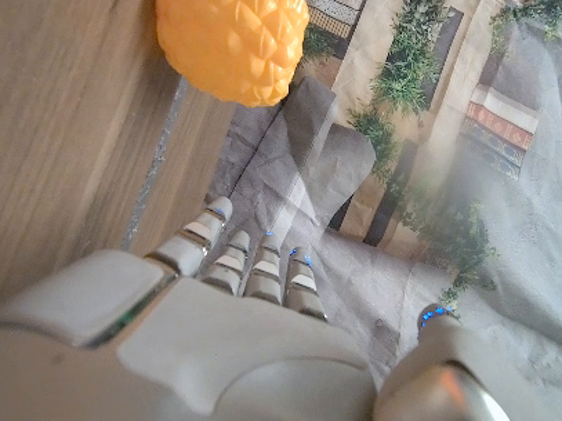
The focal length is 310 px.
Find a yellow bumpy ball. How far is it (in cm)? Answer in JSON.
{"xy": [232, 26], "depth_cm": 17.5}
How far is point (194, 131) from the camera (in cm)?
34.4
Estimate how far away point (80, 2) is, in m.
0.133
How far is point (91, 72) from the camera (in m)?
0.153
